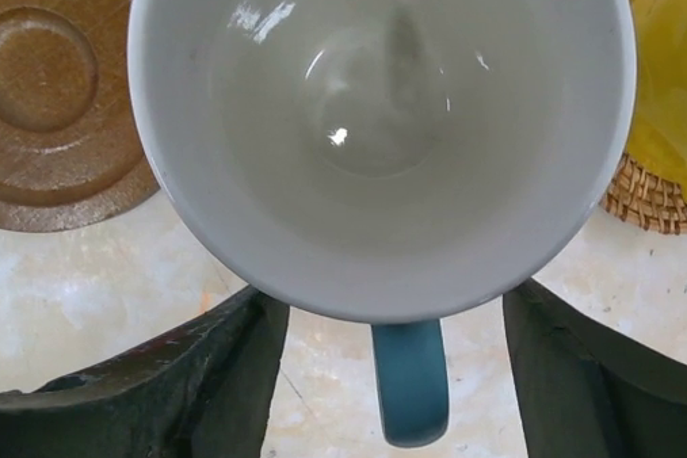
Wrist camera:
woven coaster (x, y): (655, 201)
pixel of the brown coaster: (52, 58)
blue handle in view: yes
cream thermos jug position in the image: not in the image
